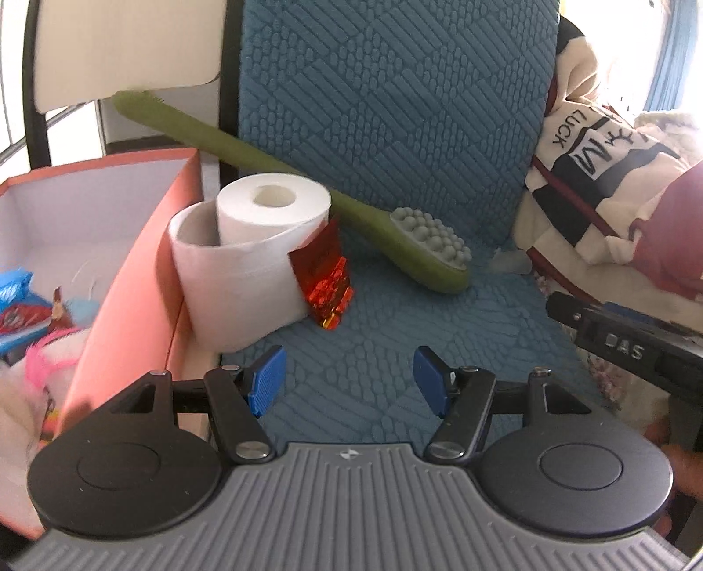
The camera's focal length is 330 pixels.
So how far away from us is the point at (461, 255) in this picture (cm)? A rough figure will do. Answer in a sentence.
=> It's roughly 32 centimetres from the lens.
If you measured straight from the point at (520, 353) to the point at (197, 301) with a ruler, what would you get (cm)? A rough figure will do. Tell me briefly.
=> roughly 29 centimetres
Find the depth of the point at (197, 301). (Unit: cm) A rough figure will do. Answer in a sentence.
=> It's about 22 centimetres away.
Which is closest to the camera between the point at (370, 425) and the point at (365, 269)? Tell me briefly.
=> Should be the point at (370, 425).
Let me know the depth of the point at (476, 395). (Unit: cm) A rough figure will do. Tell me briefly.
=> Looks like 8 centimetres.
